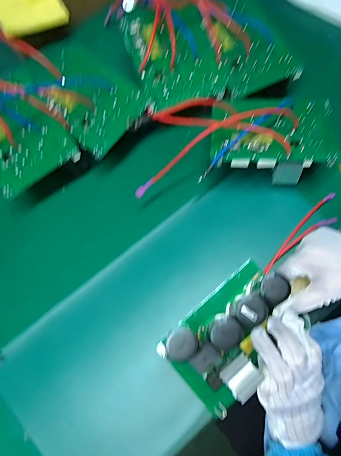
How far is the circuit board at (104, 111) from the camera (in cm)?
38.9
